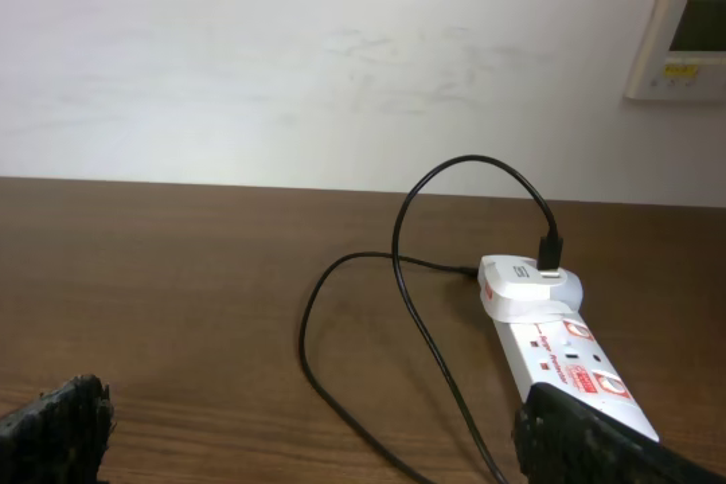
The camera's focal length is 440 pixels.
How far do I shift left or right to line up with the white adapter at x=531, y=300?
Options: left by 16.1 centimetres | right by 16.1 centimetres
right by 16.1 centimetres
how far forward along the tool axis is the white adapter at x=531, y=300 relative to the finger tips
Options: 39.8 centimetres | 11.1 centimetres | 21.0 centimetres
21.0 centimetres
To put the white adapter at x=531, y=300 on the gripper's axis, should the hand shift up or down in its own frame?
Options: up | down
down
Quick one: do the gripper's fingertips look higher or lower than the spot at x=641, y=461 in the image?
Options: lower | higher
higher
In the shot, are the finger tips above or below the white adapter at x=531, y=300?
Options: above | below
below
